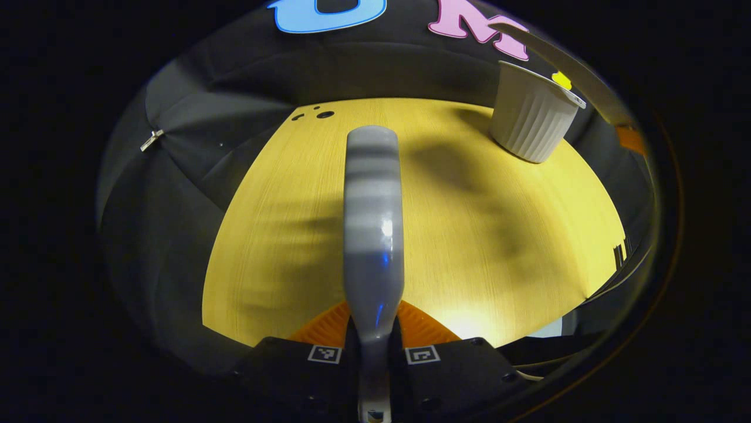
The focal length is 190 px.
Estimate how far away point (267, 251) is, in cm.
21.4
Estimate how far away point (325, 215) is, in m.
0.24
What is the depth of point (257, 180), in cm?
29.7
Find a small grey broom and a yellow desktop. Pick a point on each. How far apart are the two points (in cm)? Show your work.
Small grey broom: pixel (374, 223), depth ≈ 10.2 cm
Yellow desktop: pixel (281, 235), depth ≈ 22.7 cm
Gap in the image plane ≈ 12.5 cm
Depth gap = 22.7 - 10.2 = 12.5 cm
Total distance = √(gap in the image plane² + depth gap²) = √(12.5² + 12.5²) = 17.7 cm
